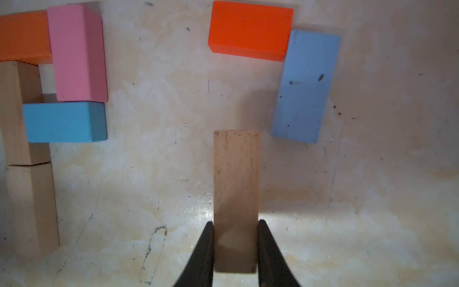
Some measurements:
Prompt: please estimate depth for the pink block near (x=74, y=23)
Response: ~11.1 centimetres

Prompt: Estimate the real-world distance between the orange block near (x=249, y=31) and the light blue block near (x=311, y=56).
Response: ~4.1 centimetres

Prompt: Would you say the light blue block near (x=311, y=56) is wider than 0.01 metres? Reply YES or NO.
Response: YES

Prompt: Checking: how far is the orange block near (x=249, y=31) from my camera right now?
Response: ~10.2 centimetres

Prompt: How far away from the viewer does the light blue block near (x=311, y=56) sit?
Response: ~9.7 centimetres

